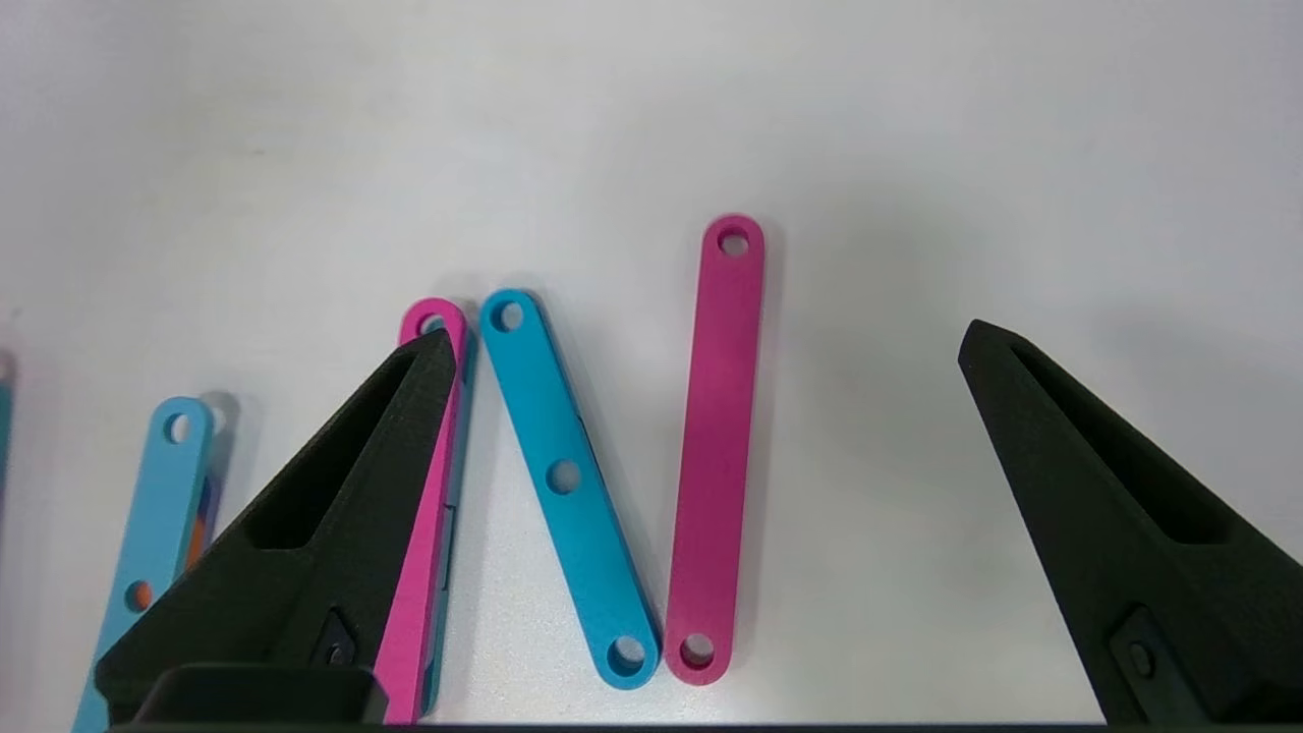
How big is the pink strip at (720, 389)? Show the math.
Physical size ≈ 12.7 cm
Endpoints: (695, 683), (735, 215)
Size in pixels = √((735 − 695)² + (683 − 215)²) = 470 px
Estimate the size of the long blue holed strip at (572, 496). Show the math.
Physical size ≈ 11.7 cm
Endpoints: (501, 290), (639, 687)
Size in pixels = √((639 − 501)² + (687 − 290)²) = 420 px
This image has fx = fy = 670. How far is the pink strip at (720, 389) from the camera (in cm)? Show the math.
Distance = focal length × physical size ÷ size in pixels = 670 × 12.7 ÷ 470 = 18.1 cm
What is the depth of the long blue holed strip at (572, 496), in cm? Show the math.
Distance = focal length × physical size ÷ size in pixels = 670 × 11.7 ÷ 420 = 18.7 cm
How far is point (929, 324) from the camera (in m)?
0.183
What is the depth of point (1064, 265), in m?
0.180
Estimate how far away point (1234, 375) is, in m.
0.169
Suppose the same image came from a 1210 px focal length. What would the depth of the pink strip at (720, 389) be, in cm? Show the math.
Distance = focal length × physical size ÷ size in pixels = 1210 × 12.7 ÷ 470 = 32.7 cm
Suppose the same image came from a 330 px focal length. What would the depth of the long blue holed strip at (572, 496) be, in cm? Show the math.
Distance = focal length × physical size ÷ size in pixels = 330 × 11.7 ÷ 420 = 9.2 cm
